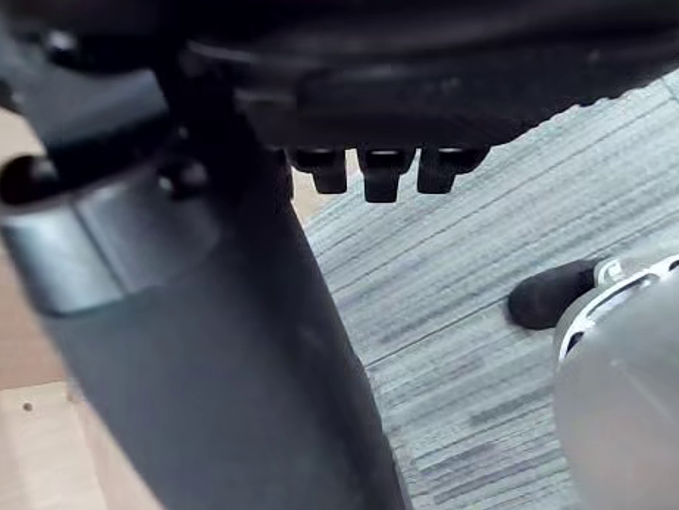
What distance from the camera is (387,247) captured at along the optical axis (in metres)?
0.63

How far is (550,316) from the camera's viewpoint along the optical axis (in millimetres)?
527

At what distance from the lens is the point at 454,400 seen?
0.57 m

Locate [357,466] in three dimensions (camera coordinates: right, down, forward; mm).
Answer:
(2, 29, 60)

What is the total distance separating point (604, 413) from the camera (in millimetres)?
160

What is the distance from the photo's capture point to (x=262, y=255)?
51 millimetres

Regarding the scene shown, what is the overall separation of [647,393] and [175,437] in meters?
0.16

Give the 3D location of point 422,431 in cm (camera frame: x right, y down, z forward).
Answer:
(11.1, 23.4, 58.6)

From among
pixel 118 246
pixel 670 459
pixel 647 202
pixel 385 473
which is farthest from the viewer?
pixel 647 202

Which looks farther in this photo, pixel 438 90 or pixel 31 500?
pixel 31 500

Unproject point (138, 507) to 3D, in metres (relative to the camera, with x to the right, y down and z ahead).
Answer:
(-0.292, 0.367, 0.649)

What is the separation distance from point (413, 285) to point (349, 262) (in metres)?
0.10

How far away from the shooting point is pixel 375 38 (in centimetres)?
4.7

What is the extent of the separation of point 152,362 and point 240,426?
1.3 centimetres

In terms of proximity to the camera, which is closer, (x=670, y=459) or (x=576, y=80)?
(x=576, y=80)

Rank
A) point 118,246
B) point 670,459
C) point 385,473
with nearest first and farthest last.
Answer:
1. point 118,246
2. point 385,473
3. point 670,459

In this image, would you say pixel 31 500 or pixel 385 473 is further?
pixel 31 500

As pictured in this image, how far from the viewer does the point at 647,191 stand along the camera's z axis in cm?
51.1

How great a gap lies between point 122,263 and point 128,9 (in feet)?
0.08

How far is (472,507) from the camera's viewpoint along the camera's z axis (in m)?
0.56

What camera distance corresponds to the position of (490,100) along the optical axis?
0.194 feet

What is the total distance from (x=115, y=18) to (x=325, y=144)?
3.4 cm

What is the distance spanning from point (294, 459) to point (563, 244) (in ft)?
1.84
